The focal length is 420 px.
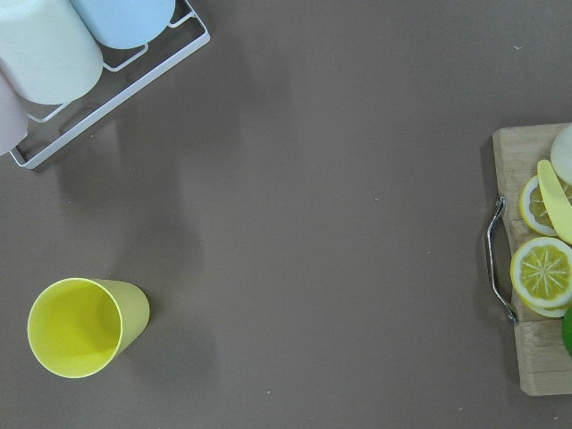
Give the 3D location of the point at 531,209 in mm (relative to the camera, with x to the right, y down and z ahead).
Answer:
(216, -7, 366)

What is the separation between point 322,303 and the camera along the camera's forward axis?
39.0 centimetres

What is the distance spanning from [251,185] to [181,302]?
0.130 metres

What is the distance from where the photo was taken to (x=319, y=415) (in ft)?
1.253

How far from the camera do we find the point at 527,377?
36.1 cm

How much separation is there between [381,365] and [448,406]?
0.070m

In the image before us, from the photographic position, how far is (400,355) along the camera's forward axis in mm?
382

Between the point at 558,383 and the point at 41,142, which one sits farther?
the point at 41,142

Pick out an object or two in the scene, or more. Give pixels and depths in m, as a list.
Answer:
- yellow cup (81, 326): 0.374 m
- cup rack (108, 89): 0.418 m

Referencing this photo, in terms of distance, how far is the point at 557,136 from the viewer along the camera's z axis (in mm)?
362

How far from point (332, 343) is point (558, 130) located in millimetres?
282

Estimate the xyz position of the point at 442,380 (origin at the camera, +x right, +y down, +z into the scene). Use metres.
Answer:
(0.142, 0.149, 0.378)

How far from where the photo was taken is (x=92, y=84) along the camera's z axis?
0.334m

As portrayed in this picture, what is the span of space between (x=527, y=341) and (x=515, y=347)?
0.019m

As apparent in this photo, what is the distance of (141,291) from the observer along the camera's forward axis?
397 mm

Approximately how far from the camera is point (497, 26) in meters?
0.401

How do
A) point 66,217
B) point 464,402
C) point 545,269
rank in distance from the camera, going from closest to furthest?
point 545,269
point 464,402
point 66,217

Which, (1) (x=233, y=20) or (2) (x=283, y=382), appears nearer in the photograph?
(2) (x=283, y=382)
